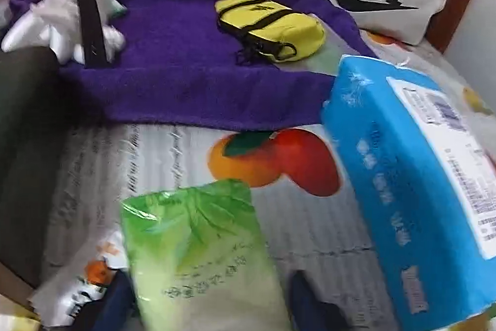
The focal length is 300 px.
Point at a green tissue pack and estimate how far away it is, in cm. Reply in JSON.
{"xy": [204, 274], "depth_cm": 10.6}
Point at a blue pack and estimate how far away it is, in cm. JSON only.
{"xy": [426, 200], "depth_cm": 10.9}
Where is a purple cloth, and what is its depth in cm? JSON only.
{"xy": [194, 72], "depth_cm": 16.0}
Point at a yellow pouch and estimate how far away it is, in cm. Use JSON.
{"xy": [268, 27], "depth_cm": 21.1}
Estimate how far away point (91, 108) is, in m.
0.164
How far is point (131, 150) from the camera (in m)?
0.171
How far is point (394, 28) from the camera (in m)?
0.330
